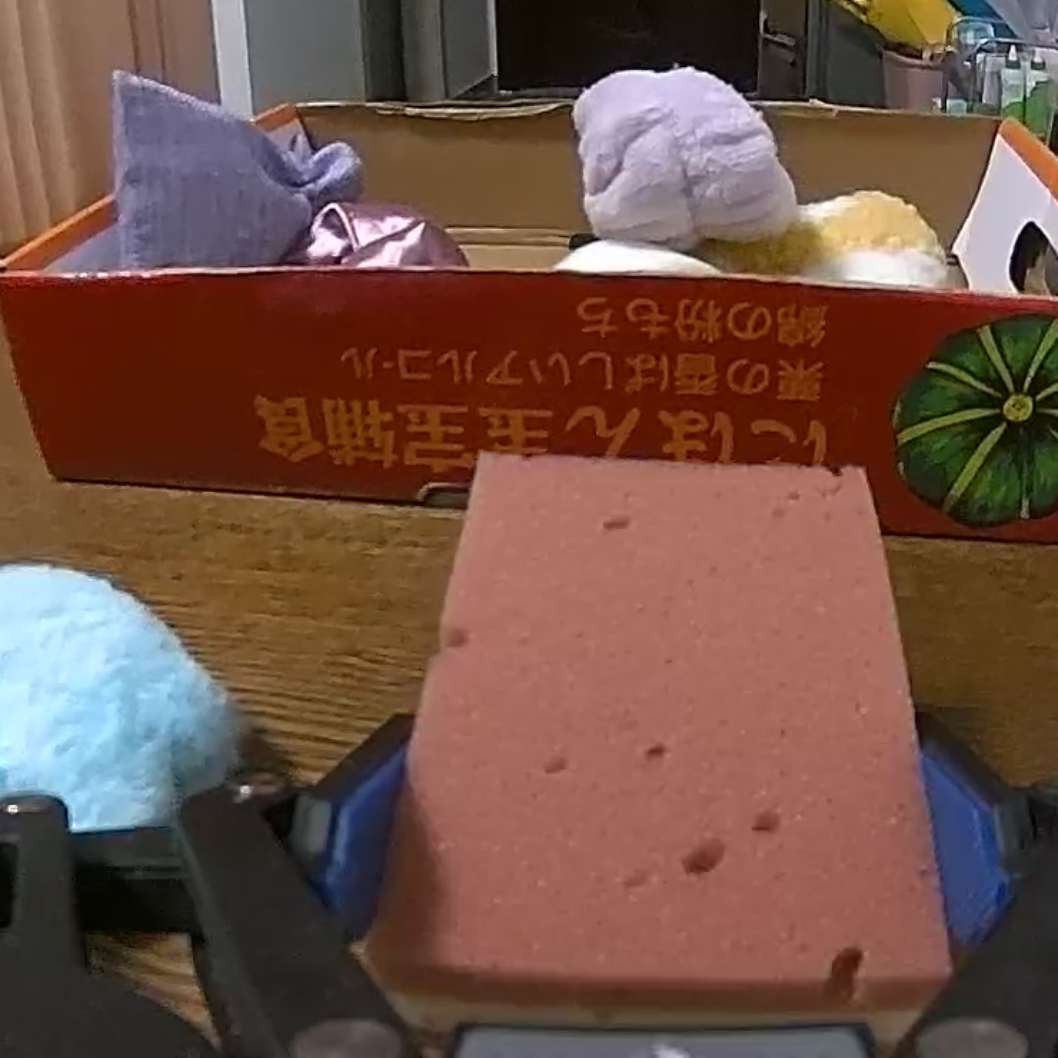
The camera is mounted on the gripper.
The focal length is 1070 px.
1. If the fluffy light-blue pompom @ <20, 676> slides right in the image, does the sideways gap between it and the lavender plush @ <679, 166> get smaller?
yes
2. Sorting the lavender plush @ <679, 166> and the fluffy light-blue pompom @ <20, 676> by pixel row counted from the top, smallest first, which ends up first in the list: the lavender plush @ <679, 166> or the fluffy light-blue pompom @ <20, 676>?
the lavender plush
3. Would swinging the camera right bring the fluffy light-blue pompom @ <20, 676> closer to the middle of the image?
no
4. If someone wrongly assumed the lavender plush @ <679, 166> and the fluffy light-blue pompom @ <20, 676> were equally far from the camera, would they overestimate or underestimate how big the fluffy light-blue pompom @ <20, 676> is compared with the lavender plush @ <679, 166>?
overestimate
5. Treated as a south-up map, would the lavender plush @ <679, 166> lie to the south of the fluffy light-blue pompom @ <20, 676>?
yes
